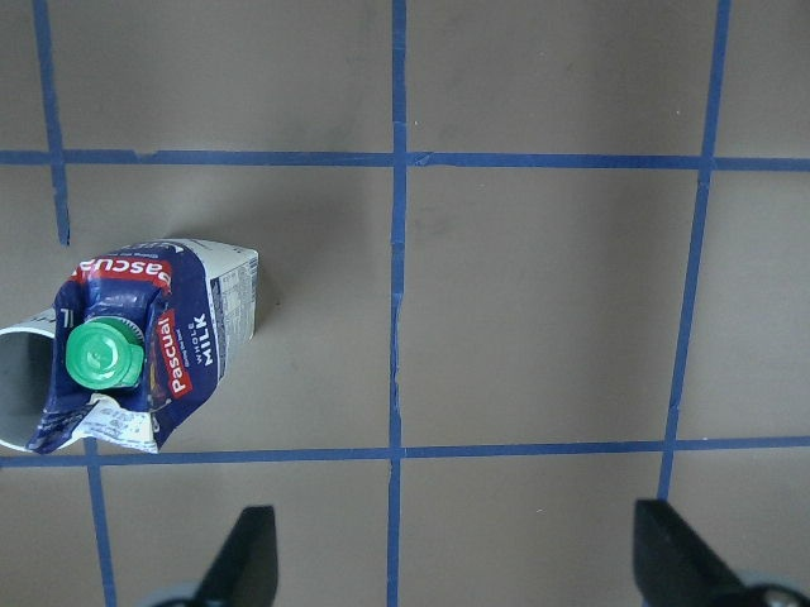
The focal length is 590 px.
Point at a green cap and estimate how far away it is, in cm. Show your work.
Position in the image: (105, 350)
Edge pixels: (66, 353), (143, 353)
Apparent size = 143 - 66 = 77 px
Physical size ~ 3.4 cm
Depth = focal length * physical size / apparent size = 590 * 3.4 / 77 = 26.1 cm
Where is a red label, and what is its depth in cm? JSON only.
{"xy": [181, 386], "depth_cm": 30.6}
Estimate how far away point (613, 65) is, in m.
0.43
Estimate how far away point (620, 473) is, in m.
0.52
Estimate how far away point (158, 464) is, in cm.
48.0
